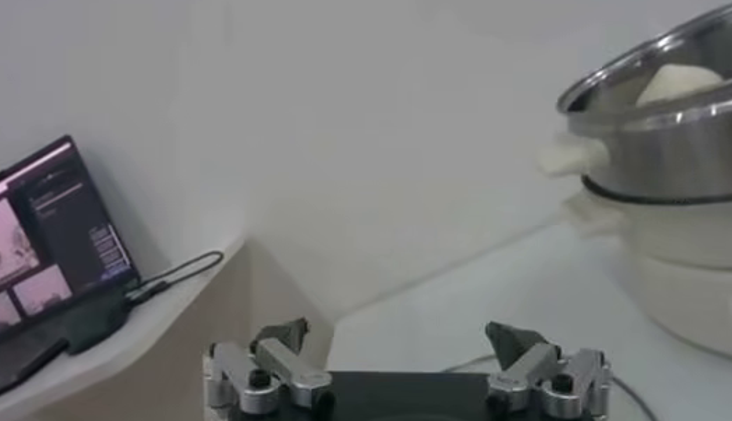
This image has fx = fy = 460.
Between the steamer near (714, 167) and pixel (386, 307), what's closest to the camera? The steamer near (714, 167), it seems.
